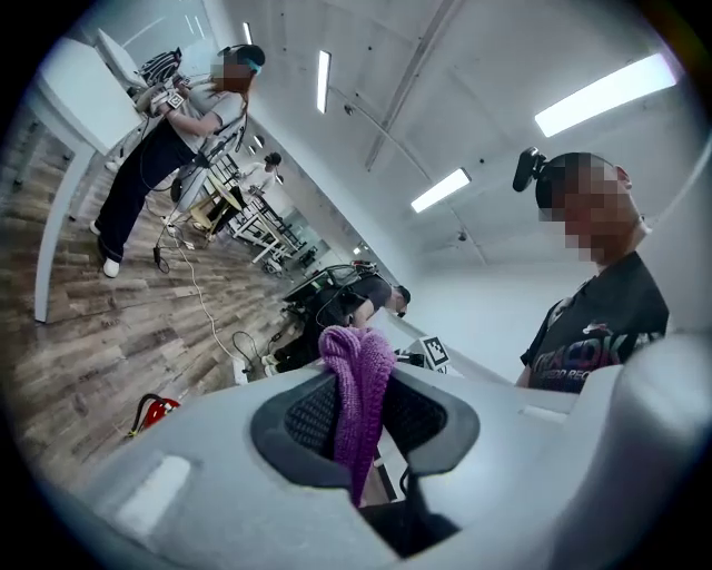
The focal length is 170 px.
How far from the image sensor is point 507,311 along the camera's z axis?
1.54m

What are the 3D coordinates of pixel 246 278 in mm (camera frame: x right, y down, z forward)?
(-1710, -40, 2300)

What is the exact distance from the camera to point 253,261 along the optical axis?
305.2 centimetres

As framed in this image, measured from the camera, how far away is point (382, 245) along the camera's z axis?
3.73 m

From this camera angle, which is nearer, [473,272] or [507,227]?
[507,227]

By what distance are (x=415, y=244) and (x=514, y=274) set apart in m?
2.33

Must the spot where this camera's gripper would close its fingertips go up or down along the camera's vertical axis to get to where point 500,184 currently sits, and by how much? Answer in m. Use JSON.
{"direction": "up", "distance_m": 1.301}

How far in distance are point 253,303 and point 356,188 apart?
10.432 feet

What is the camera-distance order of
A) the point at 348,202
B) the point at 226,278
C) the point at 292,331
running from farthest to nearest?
the point at 348,202, the point at 292,331, the point at 226,278

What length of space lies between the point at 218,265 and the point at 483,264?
13.040ft

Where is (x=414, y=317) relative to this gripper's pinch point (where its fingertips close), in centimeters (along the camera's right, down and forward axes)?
(93.7, 56.5, 264.7)

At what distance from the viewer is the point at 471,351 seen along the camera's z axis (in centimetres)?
152.7

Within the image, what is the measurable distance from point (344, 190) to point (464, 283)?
309.4cm

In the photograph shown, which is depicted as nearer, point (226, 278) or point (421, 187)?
point (226, 278)

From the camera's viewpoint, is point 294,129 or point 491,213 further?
point 294,129

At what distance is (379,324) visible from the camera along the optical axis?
3.35 metres

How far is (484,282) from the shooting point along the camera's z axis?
2.18 metres

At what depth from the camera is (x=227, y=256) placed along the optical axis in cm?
217.2

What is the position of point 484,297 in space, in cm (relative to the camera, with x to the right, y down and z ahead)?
(168.9, 22.0, 196.3)

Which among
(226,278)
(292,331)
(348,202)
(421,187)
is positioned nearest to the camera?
(226,278)

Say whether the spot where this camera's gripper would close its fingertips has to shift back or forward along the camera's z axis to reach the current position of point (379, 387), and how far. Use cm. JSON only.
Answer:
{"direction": "back", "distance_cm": 3.1}

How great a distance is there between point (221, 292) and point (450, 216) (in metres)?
3.50

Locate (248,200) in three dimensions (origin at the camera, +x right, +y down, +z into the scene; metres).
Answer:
(-1.588, -1.164, 2.052)

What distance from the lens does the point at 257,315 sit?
1.86 m

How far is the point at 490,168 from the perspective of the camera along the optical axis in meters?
1.59

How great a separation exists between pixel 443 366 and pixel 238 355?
1.47 meters

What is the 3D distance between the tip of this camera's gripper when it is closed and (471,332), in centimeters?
213.9
